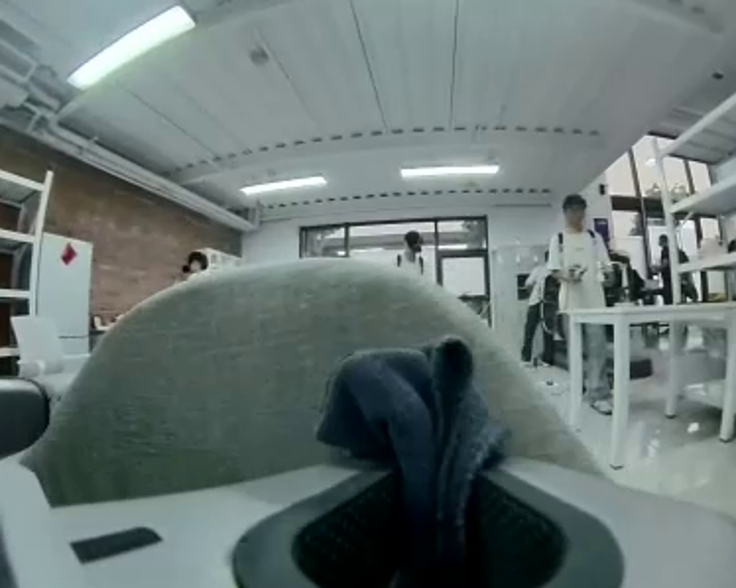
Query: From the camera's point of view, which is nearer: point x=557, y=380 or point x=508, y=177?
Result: Point x=557, y=380 is closest.
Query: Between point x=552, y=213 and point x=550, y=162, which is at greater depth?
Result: I think point x=552, y=213.
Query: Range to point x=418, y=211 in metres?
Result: Around 4.85 m.
